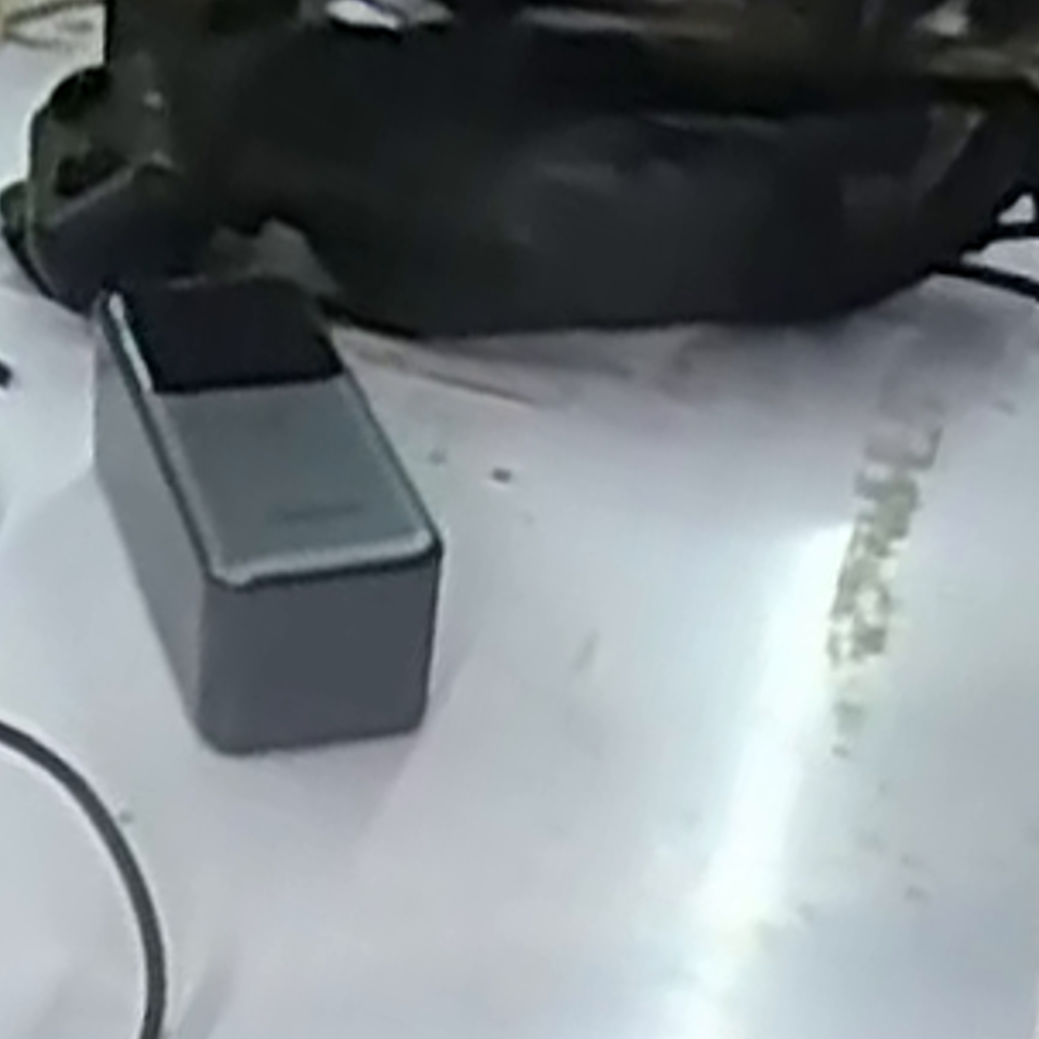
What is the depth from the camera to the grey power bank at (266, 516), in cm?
57.4
